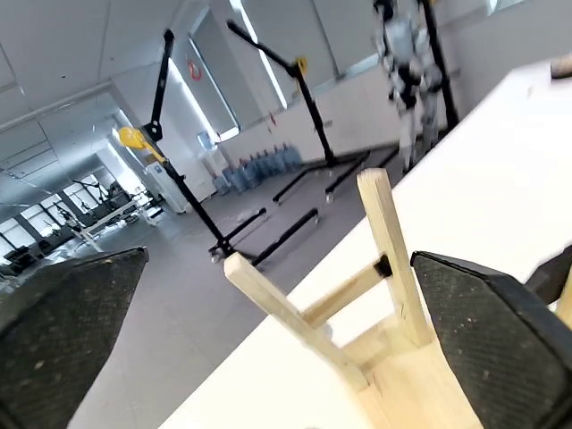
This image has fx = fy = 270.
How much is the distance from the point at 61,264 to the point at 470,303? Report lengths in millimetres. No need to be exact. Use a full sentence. From the point at 61,264 to the point at 470,303 it is 102 mm.
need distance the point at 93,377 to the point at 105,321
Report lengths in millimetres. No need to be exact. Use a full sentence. Taking depth into account, the point at 93,377 and the point at 105,321 are 14 mm apart.
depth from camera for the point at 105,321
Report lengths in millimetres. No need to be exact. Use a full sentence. Looking through the camera, the point at 105,321 is about 74 mm away.
